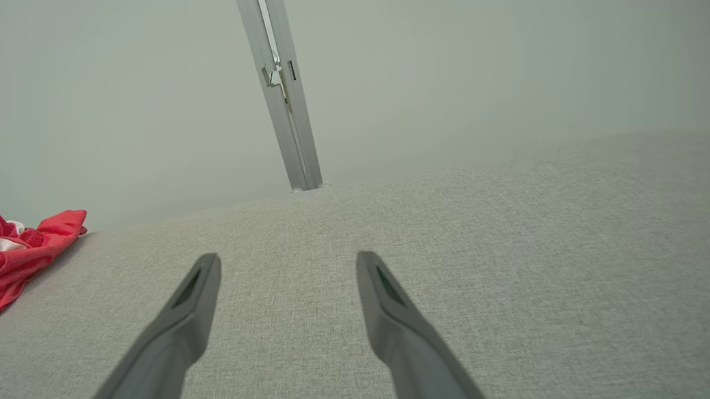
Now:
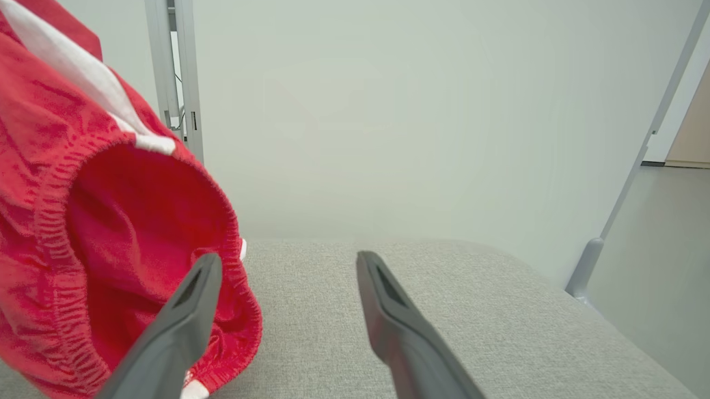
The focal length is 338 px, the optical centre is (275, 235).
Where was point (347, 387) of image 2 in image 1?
[550, 310]
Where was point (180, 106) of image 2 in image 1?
[276, 59]
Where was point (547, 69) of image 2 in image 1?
out of view
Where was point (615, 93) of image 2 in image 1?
out of view
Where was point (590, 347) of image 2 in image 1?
out of view
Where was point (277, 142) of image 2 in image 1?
[385, 71]
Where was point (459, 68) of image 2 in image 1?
out of view
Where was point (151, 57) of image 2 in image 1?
[240, 17]
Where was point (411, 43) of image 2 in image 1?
out of view
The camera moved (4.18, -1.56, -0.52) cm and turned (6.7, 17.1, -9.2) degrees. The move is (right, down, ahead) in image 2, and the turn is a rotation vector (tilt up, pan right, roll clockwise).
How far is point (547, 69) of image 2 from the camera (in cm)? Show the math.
Match in image 1: out of view, so can't triangulate
Depth by eye: about 63.9 cm
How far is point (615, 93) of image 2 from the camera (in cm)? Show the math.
Match in image 1: out of view, so can't triangulate
Depth by eye: about 65.6 cm
